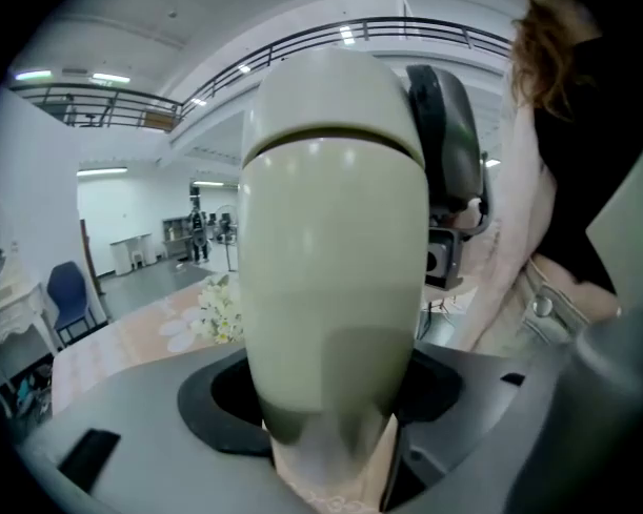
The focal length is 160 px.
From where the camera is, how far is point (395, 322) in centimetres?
11.1

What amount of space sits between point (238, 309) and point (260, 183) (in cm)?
26.7

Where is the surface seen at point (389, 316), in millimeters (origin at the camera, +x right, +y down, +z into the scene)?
(52, 46, 111)

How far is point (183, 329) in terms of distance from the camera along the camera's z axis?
287 millimetres

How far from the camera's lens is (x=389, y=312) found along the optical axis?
0.366 feet

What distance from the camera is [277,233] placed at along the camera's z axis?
0.360 ft

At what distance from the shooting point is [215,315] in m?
0.269

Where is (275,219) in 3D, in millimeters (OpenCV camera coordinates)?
(-33, -27, 110)

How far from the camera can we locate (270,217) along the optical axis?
0.110m

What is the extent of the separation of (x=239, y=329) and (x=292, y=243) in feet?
0.887

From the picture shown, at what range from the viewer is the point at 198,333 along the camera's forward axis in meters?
0.272

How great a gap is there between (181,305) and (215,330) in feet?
0.794

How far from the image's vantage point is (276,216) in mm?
110

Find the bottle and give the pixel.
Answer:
[334,253]
